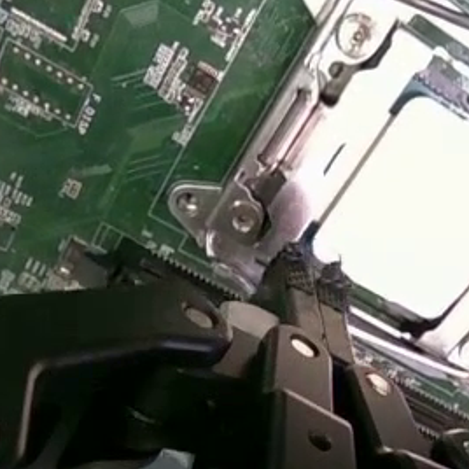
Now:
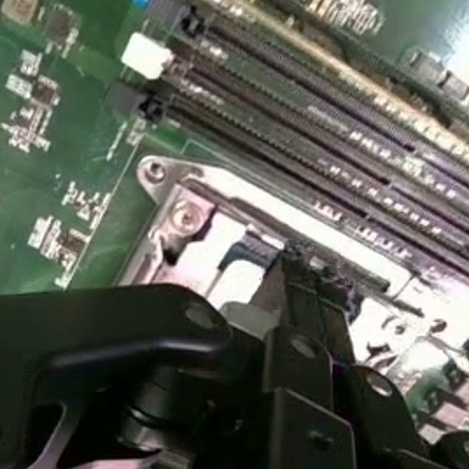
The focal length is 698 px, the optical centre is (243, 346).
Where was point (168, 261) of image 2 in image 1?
[326, 102]
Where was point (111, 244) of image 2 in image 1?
[249, 83]
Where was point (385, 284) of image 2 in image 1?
out of view
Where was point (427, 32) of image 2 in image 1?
out of view
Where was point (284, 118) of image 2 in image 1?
out of view
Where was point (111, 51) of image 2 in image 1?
out of view
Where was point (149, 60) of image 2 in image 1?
out of view
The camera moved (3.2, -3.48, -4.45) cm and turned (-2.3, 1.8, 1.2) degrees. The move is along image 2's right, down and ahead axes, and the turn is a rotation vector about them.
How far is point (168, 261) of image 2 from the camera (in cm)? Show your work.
Same point in image 1: (326, 102)
Lens distortion: small
Corrected for the turn = (326, 102) rotated by (2.3, -1.8, -1.2) degrees = (299, 69)
Shift in y = 69 - 261 = -192 px
Pixels from centre = 69 - 346 = -277 px
Depth = (focal length * move down - pixels from centre * move ahead) / shift = (698 * (-3.48) - (-277) * (-4.45)) / (-192) = (-2429.04 - 1232.65) / (-192) = -3661.69 / (-192) = 19.1 cm
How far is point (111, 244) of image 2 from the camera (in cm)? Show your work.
Same point in image 1: (249, 83)
Lens distortion: small
Corrected for the turn = (249, 83) rotated by (2.3, -1.8, -1.2) degrees = (221, 51)
Shift in y = 51 - 244 = -193 px
Pixels from centre = 51 - 346 = -295 px
Depth = (focal length * move down - pixels from centre * move ahead) / shift = (698 * (-3.48) - (-295) * (-4.45)) / (-193) = (-2429.04 - 1312.75) / (-193) = -3741.79 / (-193) = 19.4 cm
